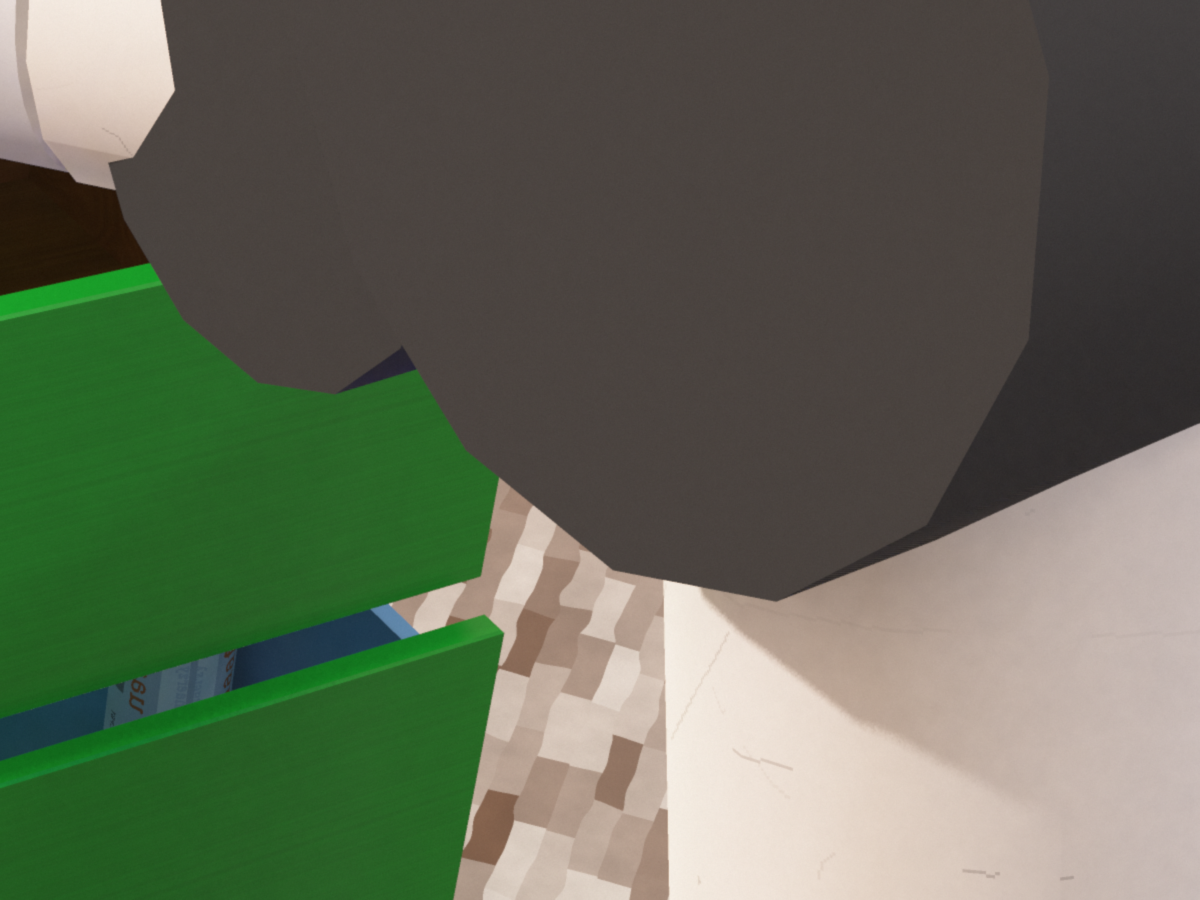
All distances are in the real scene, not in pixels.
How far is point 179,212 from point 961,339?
13.28 inches

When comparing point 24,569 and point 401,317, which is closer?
point 401,317

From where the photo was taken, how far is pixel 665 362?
1.038ft

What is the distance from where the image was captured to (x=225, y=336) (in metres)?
0.61

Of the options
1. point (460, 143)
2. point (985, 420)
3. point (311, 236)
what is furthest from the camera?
point (311, 236)

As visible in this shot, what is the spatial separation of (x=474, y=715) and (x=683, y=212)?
3.264 ft

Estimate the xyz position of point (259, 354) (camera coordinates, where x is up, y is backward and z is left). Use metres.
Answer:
(0.016, -0.602, 0.056)

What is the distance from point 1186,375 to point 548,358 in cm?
5.8

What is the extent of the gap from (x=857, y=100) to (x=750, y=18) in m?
0.01

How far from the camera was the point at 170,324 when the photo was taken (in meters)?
1.13

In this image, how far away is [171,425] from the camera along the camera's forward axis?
1.15 meters

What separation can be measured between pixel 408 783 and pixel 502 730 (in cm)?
76.6

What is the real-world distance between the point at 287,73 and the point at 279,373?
0.05 m

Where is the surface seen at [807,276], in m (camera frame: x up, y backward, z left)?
(0.014, -0.300, -0.017)

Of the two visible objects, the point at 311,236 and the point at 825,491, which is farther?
the point at 311,236

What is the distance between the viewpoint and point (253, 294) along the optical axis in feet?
1.97

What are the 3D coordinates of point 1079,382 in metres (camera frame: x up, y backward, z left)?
(0.005, -0.295, -0.039)

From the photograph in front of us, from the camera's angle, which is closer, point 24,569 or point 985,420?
point 985,420

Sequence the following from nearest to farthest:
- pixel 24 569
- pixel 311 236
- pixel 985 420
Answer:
pixel 985 420 → pixel 311 236 → pixel 24 569

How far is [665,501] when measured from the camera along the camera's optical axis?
1.054ft

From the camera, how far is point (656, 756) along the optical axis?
6.770 feet

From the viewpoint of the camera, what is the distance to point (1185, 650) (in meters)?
0.33

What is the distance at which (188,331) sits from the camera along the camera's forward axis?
1134 millimetres
